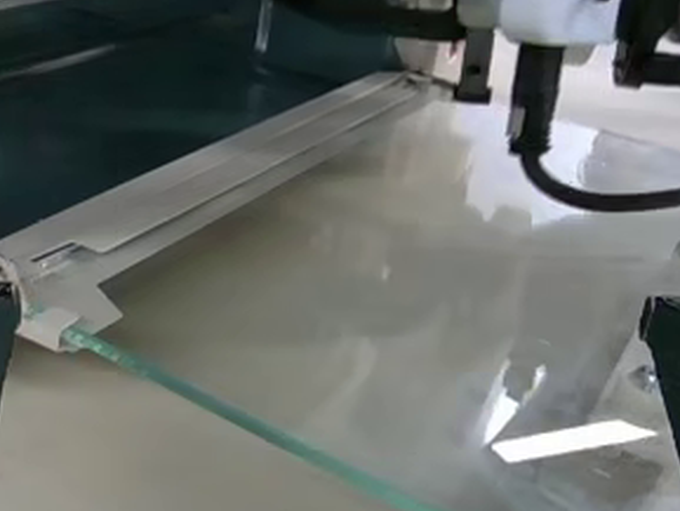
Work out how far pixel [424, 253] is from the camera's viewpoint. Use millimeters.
332 mm
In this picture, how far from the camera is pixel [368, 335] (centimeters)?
27.6 cm
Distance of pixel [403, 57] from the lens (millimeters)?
393 mm
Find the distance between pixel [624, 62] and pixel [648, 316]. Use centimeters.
19.7 cm
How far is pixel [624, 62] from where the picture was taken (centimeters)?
28.4 cm
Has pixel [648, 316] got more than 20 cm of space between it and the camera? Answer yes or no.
No
